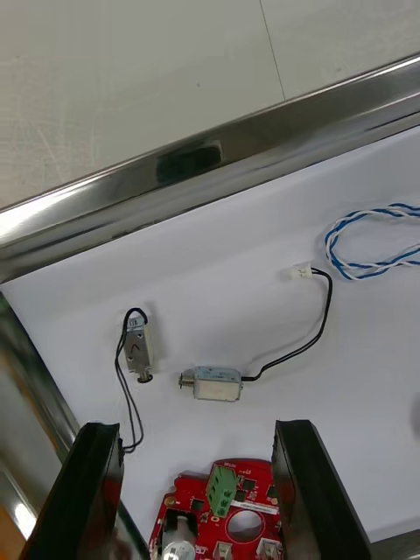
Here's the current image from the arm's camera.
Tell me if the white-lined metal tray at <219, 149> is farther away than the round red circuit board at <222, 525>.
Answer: No
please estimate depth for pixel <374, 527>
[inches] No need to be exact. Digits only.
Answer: 8
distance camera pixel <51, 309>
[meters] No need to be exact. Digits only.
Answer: 0.15
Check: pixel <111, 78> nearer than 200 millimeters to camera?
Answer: Yes
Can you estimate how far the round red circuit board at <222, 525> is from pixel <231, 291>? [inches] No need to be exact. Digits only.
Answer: 5
